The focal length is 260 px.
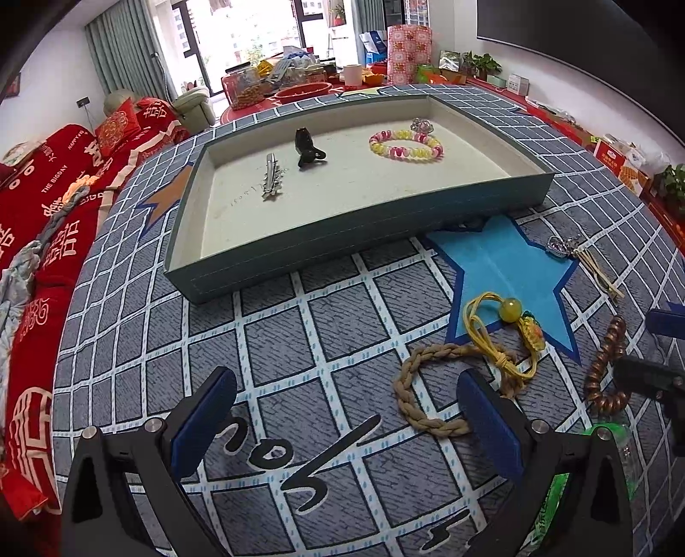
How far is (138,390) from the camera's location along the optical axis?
0.123 m

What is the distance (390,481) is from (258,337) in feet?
0.324

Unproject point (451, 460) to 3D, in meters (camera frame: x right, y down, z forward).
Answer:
(0.047, 0.073, 0.092)

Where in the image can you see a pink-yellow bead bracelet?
(406,145)

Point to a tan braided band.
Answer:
(422, 399)

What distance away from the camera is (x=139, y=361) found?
135mm

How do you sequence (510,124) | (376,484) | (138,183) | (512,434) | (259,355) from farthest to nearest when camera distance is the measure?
(138,183) > (510,124) > (259,355) > (376,484) > (512,434)

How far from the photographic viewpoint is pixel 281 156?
9.70 inches

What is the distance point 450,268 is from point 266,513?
165 mm

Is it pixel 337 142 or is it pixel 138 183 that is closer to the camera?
pixel 337 142

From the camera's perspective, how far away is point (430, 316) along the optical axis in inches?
5.25

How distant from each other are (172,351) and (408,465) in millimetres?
146

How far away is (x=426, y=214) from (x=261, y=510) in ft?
0.598

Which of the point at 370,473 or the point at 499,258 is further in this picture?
the point at 499,258

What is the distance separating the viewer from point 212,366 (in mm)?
130

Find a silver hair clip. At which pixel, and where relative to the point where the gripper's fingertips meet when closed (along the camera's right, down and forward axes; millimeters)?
(272,178), offset (-63, -134, 78)

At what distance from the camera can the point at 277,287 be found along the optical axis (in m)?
0.154

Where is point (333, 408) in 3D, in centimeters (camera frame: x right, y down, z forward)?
(-0.5, 5.2, 11.2)

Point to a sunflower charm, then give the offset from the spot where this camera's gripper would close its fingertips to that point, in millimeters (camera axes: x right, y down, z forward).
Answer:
(533, 334), offset (95, -14, -23)

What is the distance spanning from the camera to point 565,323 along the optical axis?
118 mm

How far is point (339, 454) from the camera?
101 millimetres

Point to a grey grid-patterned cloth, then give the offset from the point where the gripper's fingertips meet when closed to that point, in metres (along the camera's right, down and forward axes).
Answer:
(300, 326), offset (-0.024, -0.017, 0.008)

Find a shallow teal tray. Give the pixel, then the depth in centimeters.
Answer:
(364, 223), 14.2 centimeters
